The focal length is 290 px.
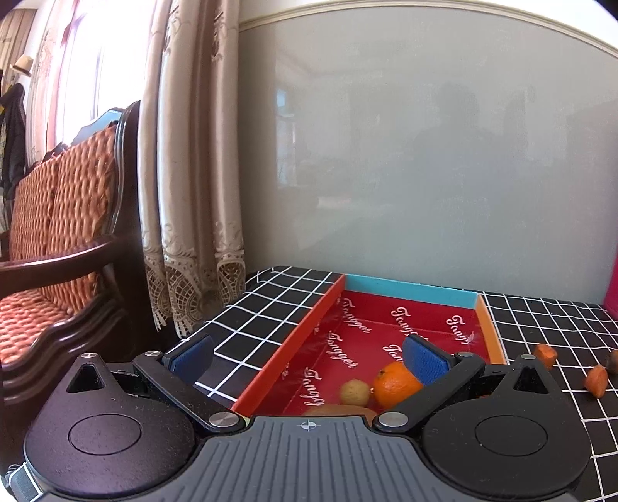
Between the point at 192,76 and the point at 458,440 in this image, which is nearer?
the point at 458,440

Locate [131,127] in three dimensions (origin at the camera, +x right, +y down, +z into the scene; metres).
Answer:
(-0.398, -0.311, 0.506)

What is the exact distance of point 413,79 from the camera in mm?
407

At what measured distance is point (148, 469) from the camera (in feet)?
0.128

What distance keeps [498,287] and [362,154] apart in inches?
13.77

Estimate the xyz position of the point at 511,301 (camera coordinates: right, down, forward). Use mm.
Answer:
(332, 58, 386)

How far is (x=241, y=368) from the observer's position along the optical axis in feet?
0.863

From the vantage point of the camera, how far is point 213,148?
19.30 inches

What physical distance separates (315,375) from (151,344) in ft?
1.780

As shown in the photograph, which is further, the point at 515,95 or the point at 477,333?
the point at 515,95

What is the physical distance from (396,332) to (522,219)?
12.84 inches

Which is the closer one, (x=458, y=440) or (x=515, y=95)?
(x=458, y=440)

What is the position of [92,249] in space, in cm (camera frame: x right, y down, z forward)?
(-41.7, -3.2, 44.3)

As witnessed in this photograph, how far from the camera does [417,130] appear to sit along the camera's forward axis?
435 millimetres

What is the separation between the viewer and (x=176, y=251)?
0.487 m

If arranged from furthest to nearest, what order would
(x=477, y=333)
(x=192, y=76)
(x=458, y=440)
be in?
1. (x=192, y=76)
2. (x=477, y=333)
3. (x=458, y=440)

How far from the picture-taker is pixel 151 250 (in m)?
0.497

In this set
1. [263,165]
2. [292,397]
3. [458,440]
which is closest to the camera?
[458,440]

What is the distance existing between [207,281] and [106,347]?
11.40 inches

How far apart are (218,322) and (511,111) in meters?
0.572

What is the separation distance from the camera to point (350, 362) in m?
0.273

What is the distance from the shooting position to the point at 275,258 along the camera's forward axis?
0.611m

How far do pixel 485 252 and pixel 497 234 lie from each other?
39 mm
